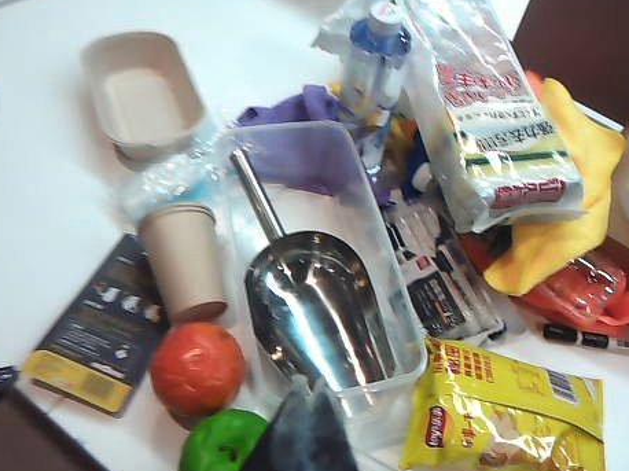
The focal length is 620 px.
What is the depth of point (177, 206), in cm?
59.4
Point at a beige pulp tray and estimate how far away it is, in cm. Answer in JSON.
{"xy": [149, 103], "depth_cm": 76.8}
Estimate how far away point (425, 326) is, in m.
0.613
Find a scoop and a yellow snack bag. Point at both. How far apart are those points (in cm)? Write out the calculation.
Scoop: at (316, 319), depth ≈ 58.2 cm
Yellow snack bag: at (511, 419), depth ≈ 52.5 cm
Gap across the image ≈ 18.1 cm
Depth gap = 58.2 - 52.5 = 5.7 cm
Straight-line distance = √(gap across the image² + depth gap²) = √(18.1² + 5.7²) = 19.0 cm
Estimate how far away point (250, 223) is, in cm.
66.9
